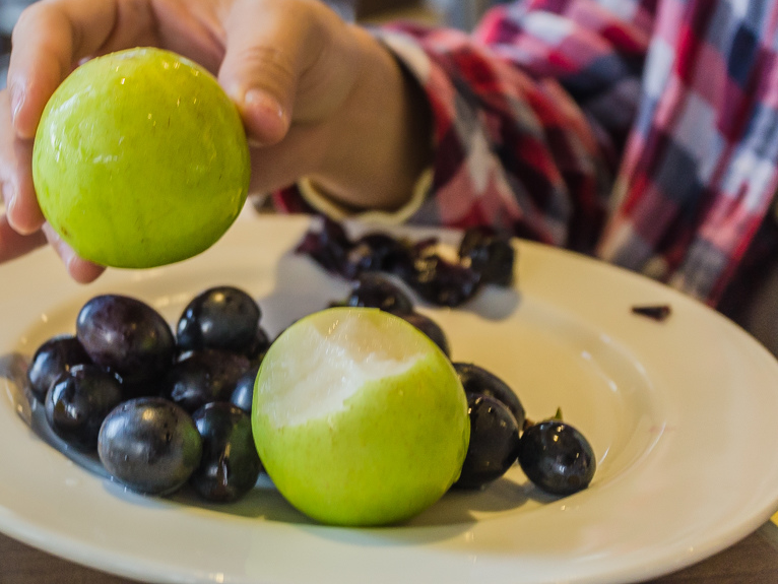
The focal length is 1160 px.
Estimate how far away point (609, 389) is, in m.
0.353
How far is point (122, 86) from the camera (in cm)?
28.7
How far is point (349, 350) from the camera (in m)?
0.287
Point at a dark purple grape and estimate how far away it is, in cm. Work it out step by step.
Location: (149, 445)
Endpoints: (102, 426), (197, 465)
Size in the image = √((197 - 102)² + (465 - 426)²) = 103 px
Physical size ≈ 2.5 cm
Depth = focal length · physical size / size in the image = 1160 · 2.5 / 103 = 28.2 cm
